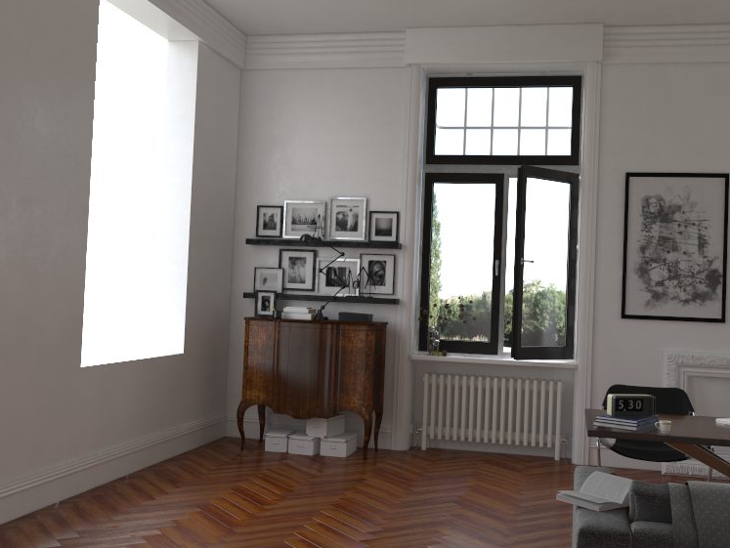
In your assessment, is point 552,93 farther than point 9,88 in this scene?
Yes

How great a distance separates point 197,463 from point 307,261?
223 centimetres

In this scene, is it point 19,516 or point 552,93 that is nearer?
point 19,516

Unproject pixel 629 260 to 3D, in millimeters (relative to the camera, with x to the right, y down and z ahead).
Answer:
(2388, -123, 7757)

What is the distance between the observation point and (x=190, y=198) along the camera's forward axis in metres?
7.68

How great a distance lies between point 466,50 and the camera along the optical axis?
26.3 feet

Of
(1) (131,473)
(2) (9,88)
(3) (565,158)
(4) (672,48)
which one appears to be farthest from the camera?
(3) (565,158)

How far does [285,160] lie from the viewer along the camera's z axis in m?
8.56

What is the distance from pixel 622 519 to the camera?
10.8 ft

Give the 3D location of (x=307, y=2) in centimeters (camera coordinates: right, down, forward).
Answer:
(-50, -238, 758)

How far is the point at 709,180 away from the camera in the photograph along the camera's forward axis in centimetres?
762

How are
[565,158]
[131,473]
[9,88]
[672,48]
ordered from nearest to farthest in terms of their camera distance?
1. [9,88]
2. [131,473]
3. [672,48]
4. [565,158]

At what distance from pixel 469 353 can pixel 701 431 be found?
3494 mm

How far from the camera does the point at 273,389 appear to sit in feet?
25.6

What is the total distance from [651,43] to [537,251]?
2.13m

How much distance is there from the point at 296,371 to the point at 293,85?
112 inches

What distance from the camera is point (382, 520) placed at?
5647 millimetres

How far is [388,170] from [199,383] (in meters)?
2.67

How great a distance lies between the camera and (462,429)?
26.9ft

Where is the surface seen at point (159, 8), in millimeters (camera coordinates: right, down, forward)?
(-1626, -2107, 6887)

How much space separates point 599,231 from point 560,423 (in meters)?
1.81

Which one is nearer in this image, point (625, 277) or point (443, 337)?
point (625, 277)

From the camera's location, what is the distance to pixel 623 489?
351cm
